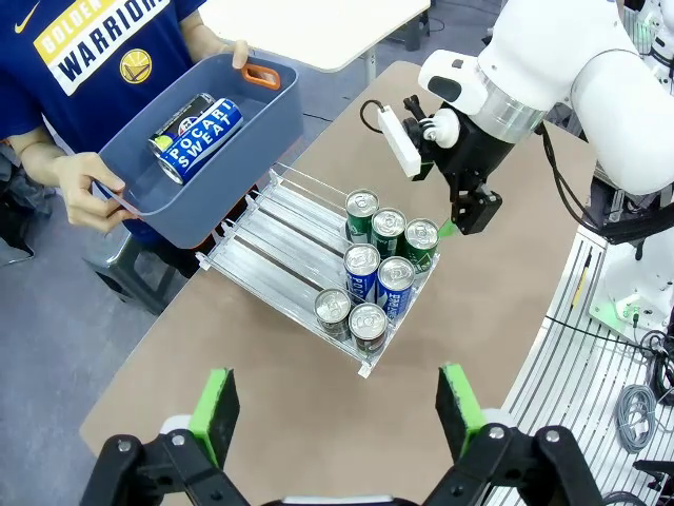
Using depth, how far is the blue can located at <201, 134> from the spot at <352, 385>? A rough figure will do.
17 inches

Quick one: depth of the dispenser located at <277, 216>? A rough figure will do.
29 inches

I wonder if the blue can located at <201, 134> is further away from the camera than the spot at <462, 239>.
No

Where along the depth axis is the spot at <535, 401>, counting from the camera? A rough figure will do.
26 inches

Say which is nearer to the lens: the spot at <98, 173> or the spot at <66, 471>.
The spot at <98, 173>

